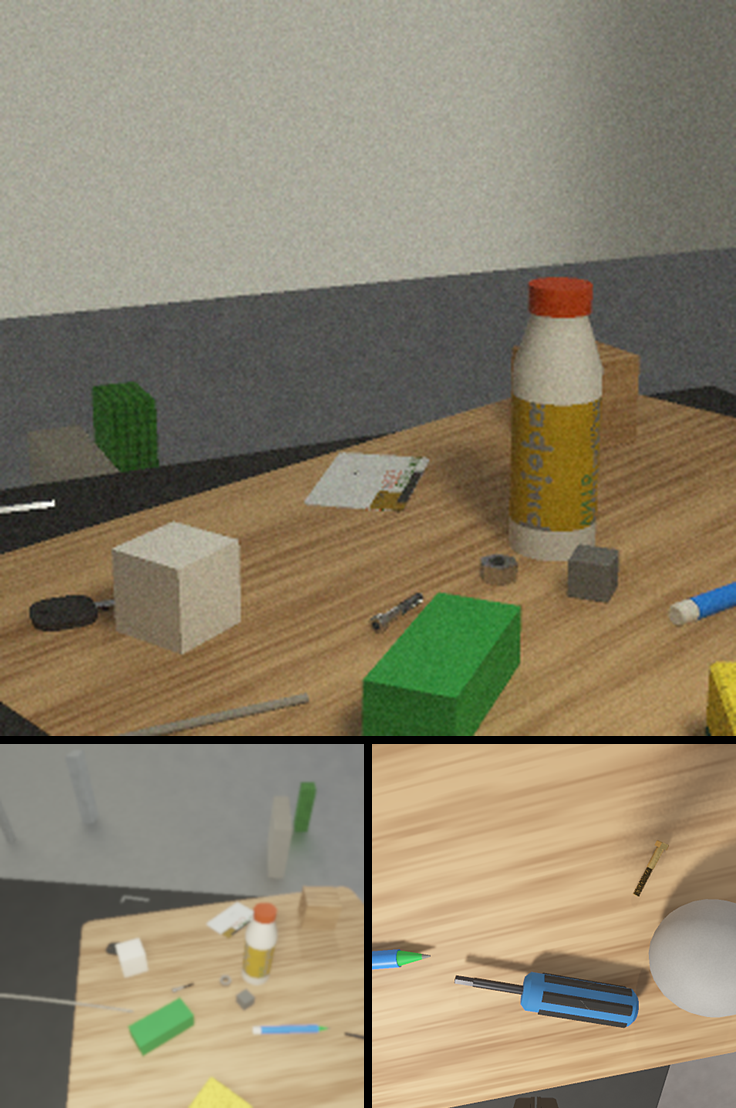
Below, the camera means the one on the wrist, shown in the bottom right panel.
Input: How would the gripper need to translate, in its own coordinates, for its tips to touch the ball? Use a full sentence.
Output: The arm brings its fingertips to the ball by translating the gripper 0.074 meters right, 0.035 meters up and 0.041 meters forward.
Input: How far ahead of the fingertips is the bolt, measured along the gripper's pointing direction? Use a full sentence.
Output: Along where the gripper points, the separation between its tips and the bolt is 0.087 meters.
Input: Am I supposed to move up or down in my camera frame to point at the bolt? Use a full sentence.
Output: To be aimed dead at the bolt, I should move in my camera view up.
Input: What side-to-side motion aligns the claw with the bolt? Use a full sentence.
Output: The left/right gap between the gripper fingers and the bolt measures 0.058 meters right.
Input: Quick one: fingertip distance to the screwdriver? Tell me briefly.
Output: The screwdriver sits 0.075 meters from the gripper's fingertips.
